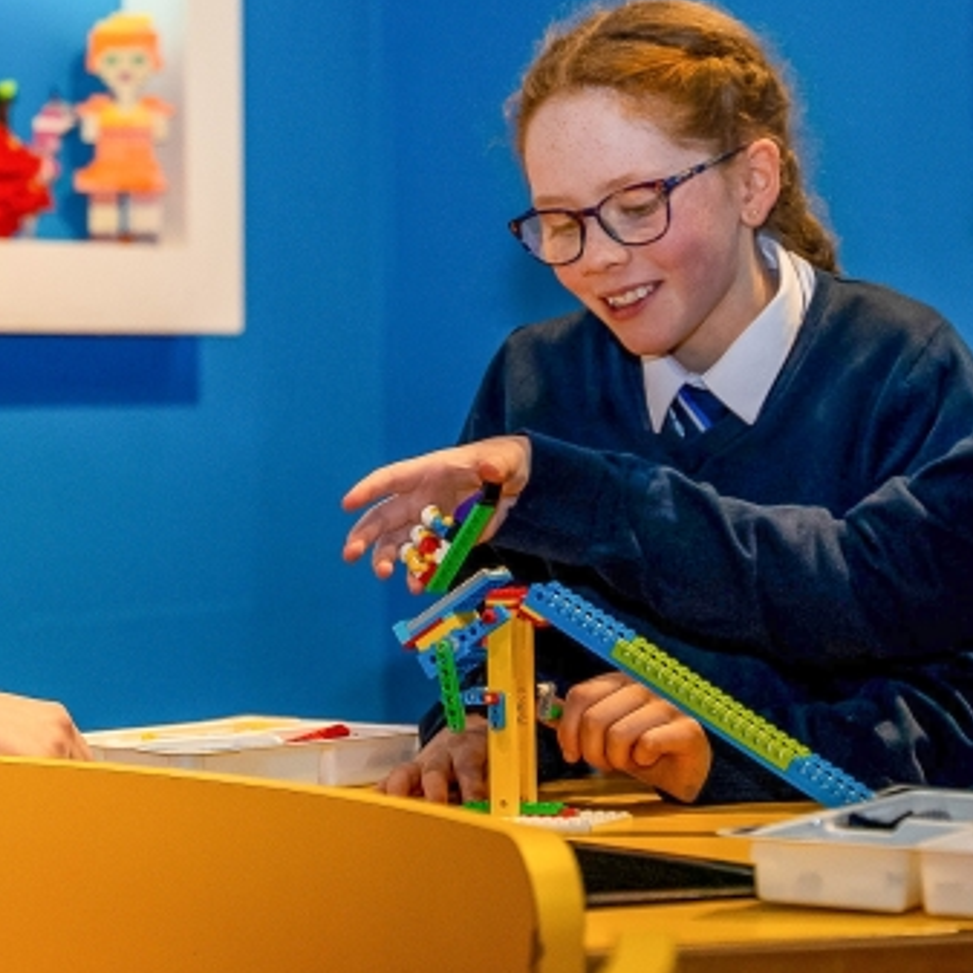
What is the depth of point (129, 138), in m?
3.922
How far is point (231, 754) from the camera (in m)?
2.471
